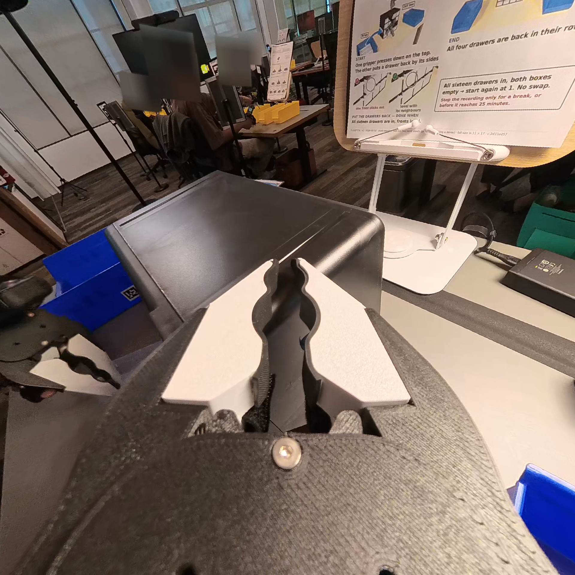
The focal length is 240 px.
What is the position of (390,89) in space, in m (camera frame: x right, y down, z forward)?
(0.149, -0.286, 0.349)

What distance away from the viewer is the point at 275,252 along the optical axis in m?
0.171

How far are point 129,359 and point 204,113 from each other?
6.878 ft

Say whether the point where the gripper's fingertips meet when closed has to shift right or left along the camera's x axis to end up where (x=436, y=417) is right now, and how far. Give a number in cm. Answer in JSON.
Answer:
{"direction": "right", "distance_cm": 4.0}

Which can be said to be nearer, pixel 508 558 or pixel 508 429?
pixel 508 558

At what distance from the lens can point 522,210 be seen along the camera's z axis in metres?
1.600

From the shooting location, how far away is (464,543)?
0.040 metres

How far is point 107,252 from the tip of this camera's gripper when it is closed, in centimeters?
64.1

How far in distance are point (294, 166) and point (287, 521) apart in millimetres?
2839

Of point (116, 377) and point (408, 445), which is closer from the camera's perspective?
point (408, 445)

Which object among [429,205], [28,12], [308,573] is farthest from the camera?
[28,12]

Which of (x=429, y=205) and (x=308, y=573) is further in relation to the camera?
(x=429, y=205)

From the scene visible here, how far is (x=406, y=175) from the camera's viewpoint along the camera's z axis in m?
1.783

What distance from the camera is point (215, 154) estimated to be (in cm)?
214.8

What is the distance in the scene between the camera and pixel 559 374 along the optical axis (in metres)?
0.260

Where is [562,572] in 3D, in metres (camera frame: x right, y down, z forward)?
(0.203, 0.210, 0.178)

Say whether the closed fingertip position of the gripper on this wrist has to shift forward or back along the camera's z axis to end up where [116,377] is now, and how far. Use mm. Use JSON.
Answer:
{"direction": "forward", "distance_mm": 180}

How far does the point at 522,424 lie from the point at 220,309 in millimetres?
324

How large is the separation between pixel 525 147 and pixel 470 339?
0.760 ft

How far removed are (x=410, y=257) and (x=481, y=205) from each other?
6.095ft

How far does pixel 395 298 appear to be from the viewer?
0.377 metres

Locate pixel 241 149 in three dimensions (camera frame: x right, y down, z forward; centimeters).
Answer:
(-42.7, -128.4, 224.1)

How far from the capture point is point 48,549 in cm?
4.1

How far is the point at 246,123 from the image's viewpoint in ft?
7.138

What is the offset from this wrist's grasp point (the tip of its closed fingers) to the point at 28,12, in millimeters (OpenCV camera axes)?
(-4572, -4833, 4103)

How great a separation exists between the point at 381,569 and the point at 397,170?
2.106m

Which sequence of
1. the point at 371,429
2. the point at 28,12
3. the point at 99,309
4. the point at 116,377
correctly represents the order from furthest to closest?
the point at 28,12 → the point at 99,309 → the point at 116,377 → the point at 371,429
